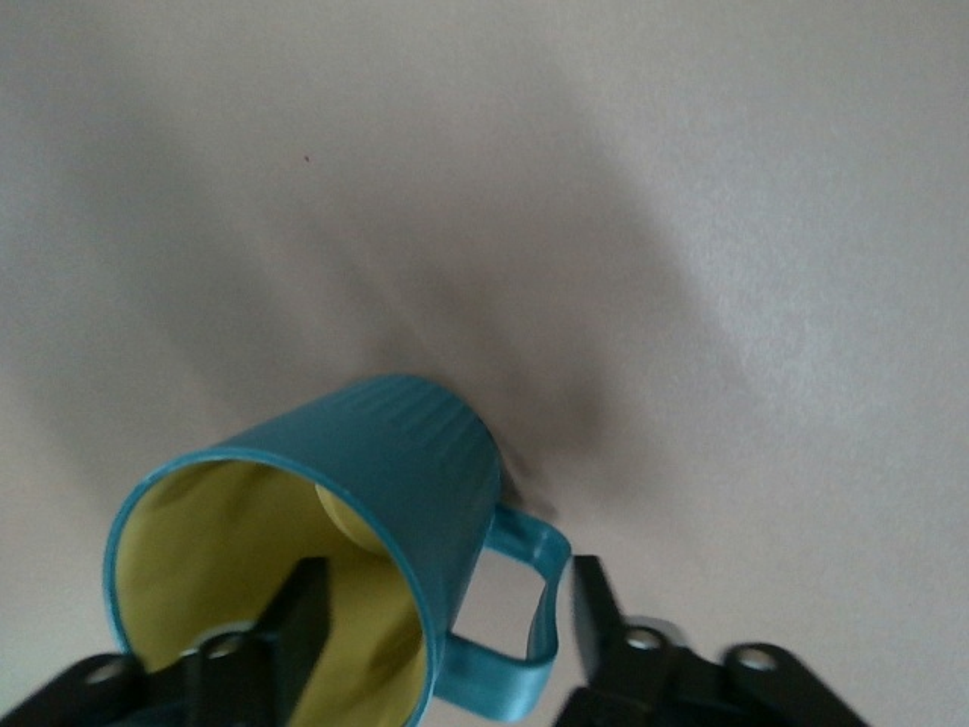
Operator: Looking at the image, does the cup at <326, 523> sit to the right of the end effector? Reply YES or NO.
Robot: NO
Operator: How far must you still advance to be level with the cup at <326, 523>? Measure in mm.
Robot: 43 mm in the pointing direction.
